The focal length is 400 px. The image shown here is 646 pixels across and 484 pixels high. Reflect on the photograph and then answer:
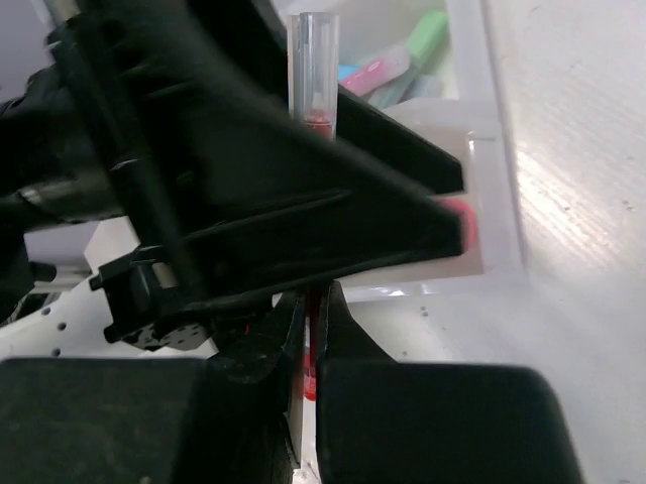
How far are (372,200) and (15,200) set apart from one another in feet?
0.459

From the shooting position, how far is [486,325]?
30.0 cm

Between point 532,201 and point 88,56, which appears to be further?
point 532,201

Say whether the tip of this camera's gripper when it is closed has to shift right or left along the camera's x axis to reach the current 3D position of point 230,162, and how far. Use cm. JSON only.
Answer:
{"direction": "left", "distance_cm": 2.3}

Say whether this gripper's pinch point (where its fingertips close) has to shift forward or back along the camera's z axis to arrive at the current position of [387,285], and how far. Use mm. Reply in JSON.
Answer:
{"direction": "forward", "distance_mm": 115}

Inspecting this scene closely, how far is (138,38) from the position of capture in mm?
101

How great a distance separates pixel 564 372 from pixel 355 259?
0.231 meters

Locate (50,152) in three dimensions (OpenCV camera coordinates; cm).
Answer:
(-9.8, -3.0, 13.7)

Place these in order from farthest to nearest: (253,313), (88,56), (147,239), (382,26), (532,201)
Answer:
(253,313) → (382,26) → (532,201) → (147,239) → (88,56)

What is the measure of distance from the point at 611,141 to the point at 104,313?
0.384m

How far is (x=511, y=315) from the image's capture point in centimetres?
29.1

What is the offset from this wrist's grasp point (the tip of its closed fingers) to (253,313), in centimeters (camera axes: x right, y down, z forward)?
(-7.0, 5.3, 23.8)

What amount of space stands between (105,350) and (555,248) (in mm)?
337

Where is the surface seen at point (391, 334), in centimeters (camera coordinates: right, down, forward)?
(5.1, 8.2, 34.2)

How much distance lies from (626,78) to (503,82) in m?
0.079

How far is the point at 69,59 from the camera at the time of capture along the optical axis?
4.16 inches

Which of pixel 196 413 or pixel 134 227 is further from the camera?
pixel 134 227

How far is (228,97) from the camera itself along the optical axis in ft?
0.344

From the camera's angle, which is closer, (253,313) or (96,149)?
(96,149)

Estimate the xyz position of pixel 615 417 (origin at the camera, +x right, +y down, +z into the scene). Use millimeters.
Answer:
(183, 115, 252)

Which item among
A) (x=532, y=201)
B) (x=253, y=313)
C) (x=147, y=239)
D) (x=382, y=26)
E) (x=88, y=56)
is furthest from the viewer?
(x=253, y=313)

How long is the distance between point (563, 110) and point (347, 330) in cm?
27.4

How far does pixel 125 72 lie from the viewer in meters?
0.103

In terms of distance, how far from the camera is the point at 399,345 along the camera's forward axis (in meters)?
0.337

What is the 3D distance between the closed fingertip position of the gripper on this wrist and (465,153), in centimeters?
18.2

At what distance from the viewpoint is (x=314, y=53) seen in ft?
0.340

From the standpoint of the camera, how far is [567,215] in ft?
0.905
